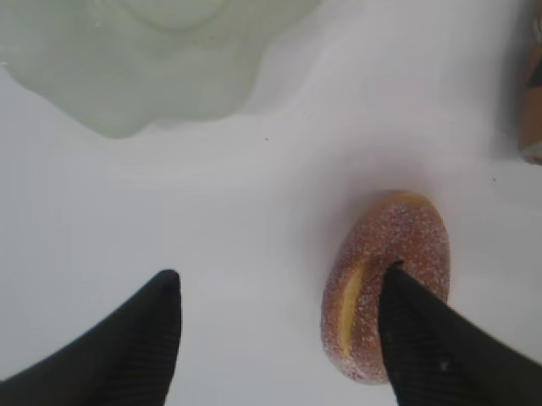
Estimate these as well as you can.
Prompt: Right or left: which way to slide the gripper toward the bread seen at column 403, row 228?
Response: Right.

Prompt: what's the forward distance to the bread seen at column 403, row 228 from the fingertips along the approach axis
[mm]
Response: 91 millimeters.

